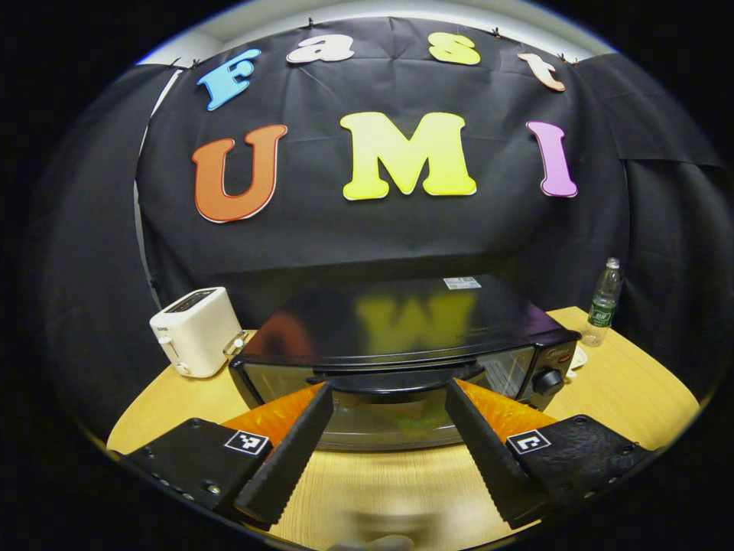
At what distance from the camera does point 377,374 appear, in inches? ~6.6 in
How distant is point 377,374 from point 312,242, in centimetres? ~46.3 cm
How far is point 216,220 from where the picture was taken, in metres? ~0.552 m
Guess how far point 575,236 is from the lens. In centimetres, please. ~55.1 cm
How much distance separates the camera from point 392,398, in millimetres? ~147 mm
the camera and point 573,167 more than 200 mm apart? yes
